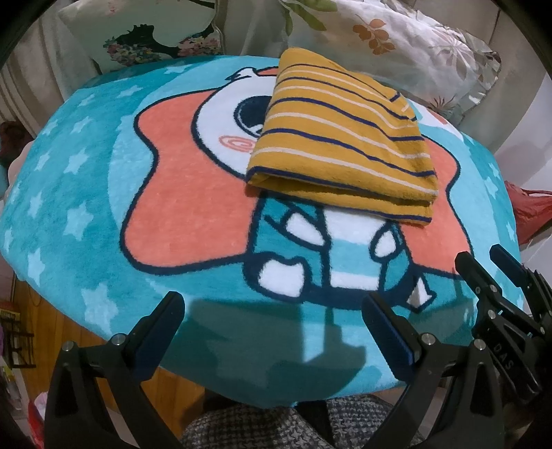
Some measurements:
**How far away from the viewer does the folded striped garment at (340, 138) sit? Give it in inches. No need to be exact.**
About 7 in from the camera.

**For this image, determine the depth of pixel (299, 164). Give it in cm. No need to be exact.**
17 cm, roughly.

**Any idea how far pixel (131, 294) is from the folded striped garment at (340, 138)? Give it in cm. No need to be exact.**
Just about 24 cm.

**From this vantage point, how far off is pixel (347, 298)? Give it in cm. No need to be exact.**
The camera is 17 cm from pixel (347, 298).

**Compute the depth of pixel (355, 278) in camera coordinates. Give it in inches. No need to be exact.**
The depth is 7 in.

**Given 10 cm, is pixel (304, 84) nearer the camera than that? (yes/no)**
no

